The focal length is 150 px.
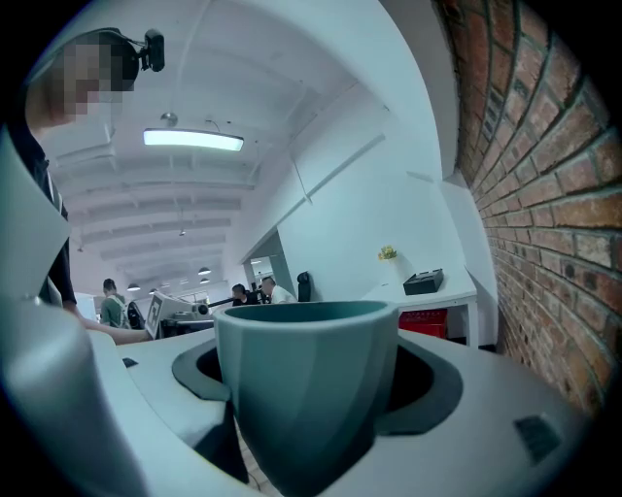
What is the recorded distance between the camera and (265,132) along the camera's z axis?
1.856 metres

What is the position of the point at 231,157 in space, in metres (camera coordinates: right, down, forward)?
(-1.480, -1.719, 2.266)

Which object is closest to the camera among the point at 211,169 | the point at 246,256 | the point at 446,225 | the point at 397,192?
the point at 446,225

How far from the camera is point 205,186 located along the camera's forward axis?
2426 millimetres

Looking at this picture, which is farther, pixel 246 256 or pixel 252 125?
pixel 246 256

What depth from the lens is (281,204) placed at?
2.415 m

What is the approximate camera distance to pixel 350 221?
1.598 m

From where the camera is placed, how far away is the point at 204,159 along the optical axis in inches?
81.23

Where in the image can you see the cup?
[305, 383]

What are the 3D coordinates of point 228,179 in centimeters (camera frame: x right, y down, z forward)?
(-165.8, -142.8, 255.2)

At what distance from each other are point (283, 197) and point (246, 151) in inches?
44.79

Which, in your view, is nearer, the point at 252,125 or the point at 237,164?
the point at 252,125

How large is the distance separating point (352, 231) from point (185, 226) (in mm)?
4688

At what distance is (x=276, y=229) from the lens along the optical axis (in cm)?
285.8

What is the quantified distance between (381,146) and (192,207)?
13.060 ft

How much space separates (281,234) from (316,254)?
920 millimetres

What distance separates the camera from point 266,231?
291.5cm

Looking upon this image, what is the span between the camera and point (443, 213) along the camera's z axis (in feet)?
3.041
